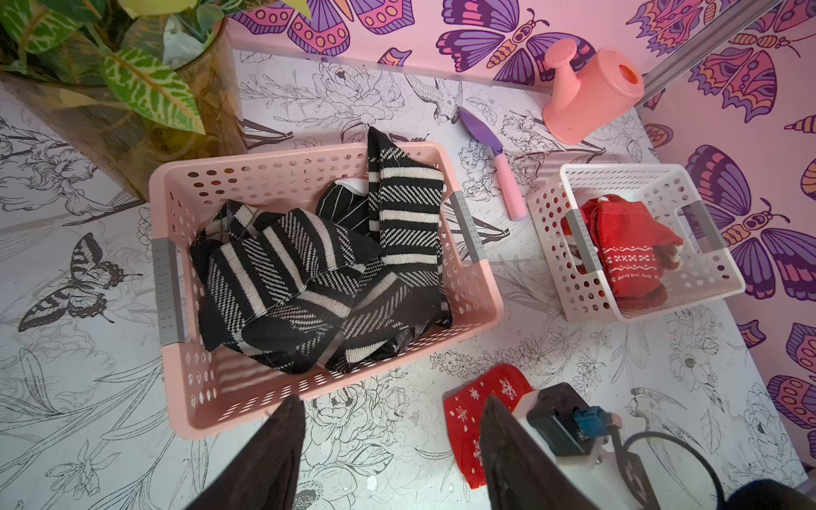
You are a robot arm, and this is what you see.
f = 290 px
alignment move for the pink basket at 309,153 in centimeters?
left 9 cm and up 4 cm
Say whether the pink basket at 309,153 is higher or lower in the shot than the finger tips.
higher
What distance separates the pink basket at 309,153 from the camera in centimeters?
29 cm
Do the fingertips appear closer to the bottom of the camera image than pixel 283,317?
yes
